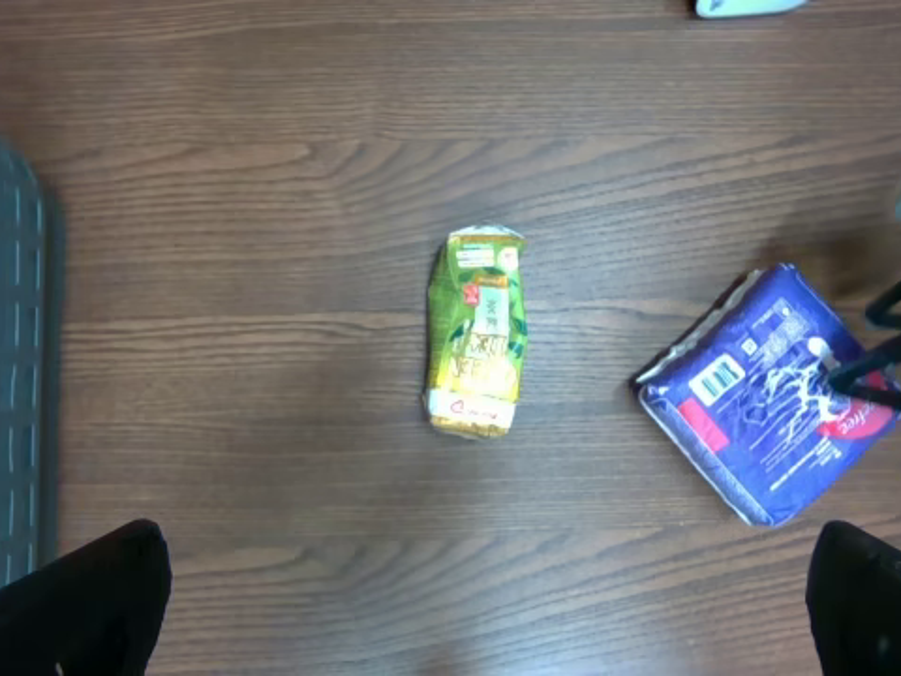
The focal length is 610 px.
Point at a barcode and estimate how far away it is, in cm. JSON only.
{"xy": [723, 374], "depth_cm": 38.0}
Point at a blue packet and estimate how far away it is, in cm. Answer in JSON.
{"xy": [772, 434], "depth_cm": 38.0}
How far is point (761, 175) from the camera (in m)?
0.45
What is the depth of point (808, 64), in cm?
45.6
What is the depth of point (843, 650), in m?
0.08
